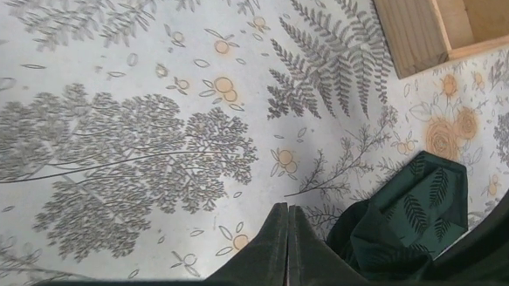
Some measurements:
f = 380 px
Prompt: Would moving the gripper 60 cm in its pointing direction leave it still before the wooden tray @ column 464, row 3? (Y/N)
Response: N

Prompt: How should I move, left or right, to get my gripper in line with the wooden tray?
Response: right

